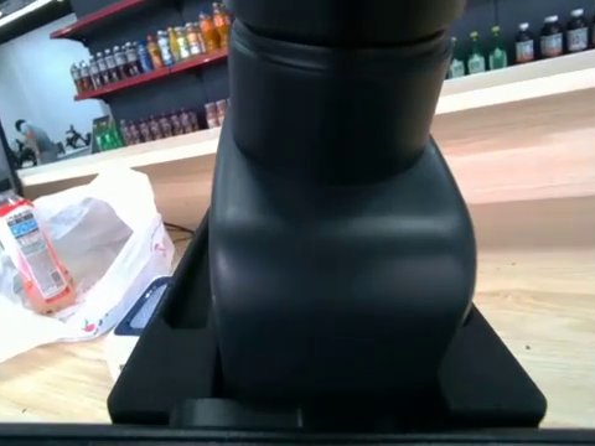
Query: closer one? the point at 462,131 / the point at 262,131
Result: the point at 262,131
Query: What's the camera's distance to the pump bottle @ 32,252? Answer in centimetres.
Result: 57.4 cm
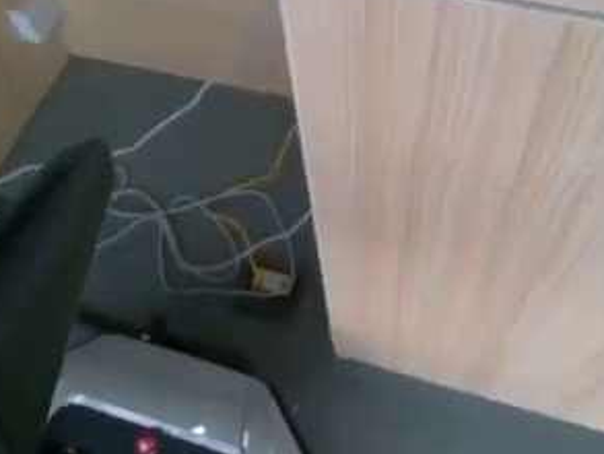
Query: closer one? the point at 21,50 / the point at 398,161
Result: the point at 398,161
Query: What's the camera's distance to the point at 36,304? Answer in centimetres.
Result: 9.2 cm
